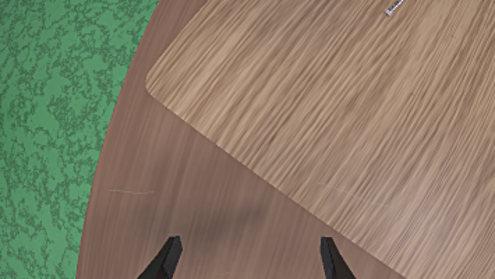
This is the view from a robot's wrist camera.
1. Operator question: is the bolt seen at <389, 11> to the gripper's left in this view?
no
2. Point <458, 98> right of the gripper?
yes
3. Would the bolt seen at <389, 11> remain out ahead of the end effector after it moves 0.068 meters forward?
yes
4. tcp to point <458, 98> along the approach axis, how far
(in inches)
Point <458, 98>: 2.9 inches.
